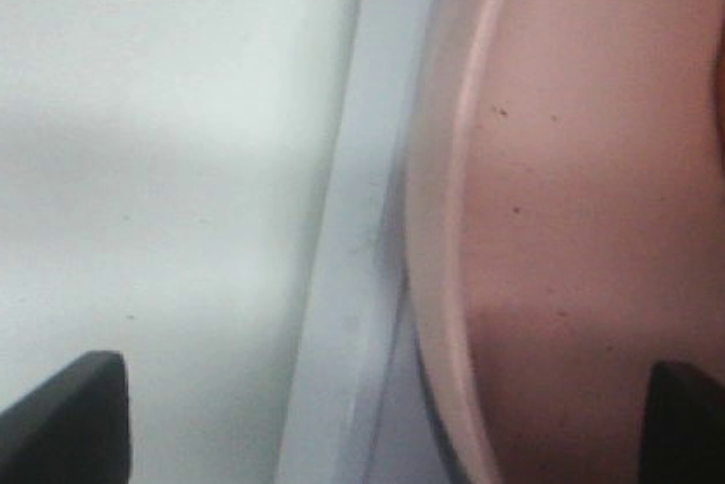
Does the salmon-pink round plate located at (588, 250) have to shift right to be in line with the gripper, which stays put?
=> no
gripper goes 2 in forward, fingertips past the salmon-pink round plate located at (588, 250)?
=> no
